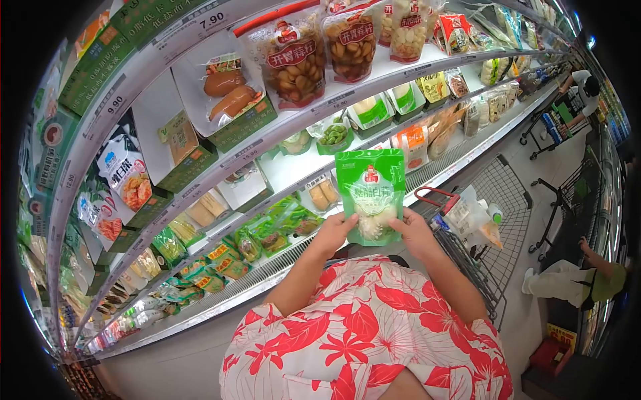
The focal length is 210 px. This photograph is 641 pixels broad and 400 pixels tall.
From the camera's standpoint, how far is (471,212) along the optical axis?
2.707 feet

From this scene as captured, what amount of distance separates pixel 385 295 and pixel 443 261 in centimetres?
16.4

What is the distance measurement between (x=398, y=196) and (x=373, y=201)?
0.190 feet

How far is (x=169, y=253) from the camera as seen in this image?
0.657m

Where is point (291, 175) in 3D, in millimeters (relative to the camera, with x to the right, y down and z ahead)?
(-153, -142, 847)

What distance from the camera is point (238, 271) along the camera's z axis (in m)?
0.946

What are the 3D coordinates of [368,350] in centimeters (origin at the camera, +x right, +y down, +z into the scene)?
(4.6, 15.8, 18.8)

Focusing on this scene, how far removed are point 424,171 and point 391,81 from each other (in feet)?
2.496

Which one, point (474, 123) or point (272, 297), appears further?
point (474, 123)

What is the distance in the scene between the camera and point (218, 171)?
36.8cm

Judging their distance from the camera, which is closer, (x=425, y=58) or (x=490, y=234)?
(x=425, y=58)

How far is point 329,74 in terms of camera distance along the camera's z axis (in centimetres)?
35.2

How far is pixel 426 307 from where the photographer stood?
0.281 m

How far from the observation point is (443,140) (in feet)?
2.782

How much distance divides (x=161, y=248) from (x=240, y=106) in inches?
27.50

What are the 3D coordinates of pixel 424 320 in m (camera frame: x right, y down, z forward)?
(0.144, 0.164, 0.248)

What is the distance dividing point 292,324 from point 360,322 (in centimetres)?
9.0

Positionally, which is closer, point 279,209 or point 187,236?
point 187,236

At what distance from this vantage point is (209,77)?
1.157ft

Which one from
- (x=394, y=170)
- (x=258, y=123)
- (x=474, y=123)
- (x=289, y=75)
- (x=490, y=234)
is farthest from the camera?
(x=474, y=123)

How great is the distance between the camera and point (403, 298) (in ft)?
1.010

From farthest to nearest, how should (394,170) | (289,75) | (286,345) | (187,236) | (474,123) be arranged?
(474,123) > (187,236) > (394,170) > (289,75) > (286,345)

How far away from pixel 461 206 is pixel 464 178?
59.9 cm
